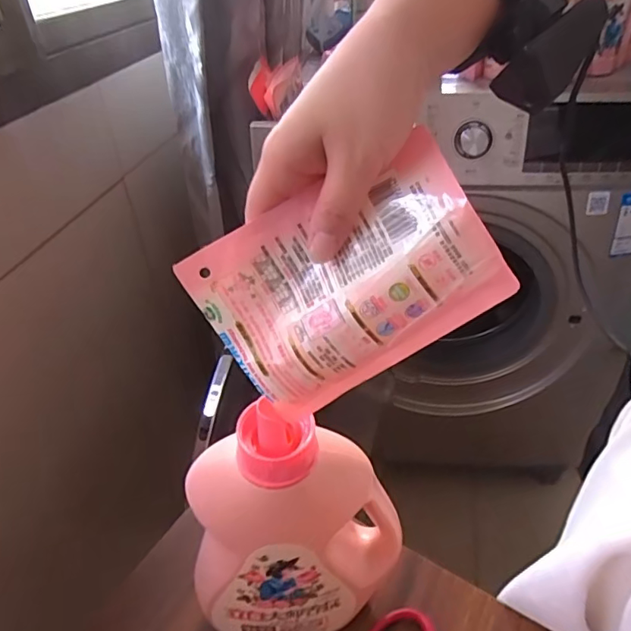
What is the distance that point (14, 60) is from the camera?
0.545 meters

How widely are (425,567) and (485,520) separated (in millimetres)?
1009

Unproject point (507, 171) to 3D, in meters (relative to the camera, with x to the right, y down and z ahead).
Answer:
(0.278, -0.209, 0.697)

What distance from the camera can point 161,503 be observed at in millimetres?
907

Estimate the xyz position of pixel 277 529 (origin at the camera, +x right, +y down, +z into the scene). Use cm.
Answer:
(-2.2, 12.8, 32.5)

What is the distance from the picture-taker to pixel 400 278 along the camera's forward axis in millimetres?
237

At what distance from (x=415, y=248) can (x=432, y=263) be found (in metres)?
0.011

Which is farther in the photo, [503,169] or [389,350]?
[503,169]

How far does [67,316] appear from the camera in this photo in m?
0.793

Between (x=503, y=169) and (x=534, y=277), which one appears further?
(x=534, y=277)

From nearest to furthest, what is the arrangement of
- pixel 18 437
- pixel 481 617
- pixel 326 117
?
pixel 326 117, pixel 481 617, pixel 18 437

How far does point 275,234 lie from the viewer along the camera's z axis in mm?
258

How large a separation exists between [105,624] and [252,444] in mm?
237

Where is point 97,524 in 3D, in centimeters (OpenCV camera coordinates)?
(-32.8, 31.2, 83.5)

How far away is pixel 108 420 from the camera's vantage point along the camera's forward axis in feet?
2.842

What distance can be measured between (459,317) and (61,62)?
601 millimetres

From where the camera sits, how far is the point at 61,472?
0.819 metres

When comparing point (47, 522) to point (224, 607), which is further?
point (47, 522)

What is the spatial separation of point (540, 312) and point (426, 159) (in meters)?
0.727

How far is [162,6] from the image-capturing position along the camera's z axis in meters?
0.595

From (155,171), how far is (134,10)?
0.240 m

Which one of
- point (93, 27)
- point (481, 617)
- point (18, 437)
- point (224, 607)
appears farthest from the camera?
point (18, 437)

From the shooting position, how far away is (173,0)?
58.2cm
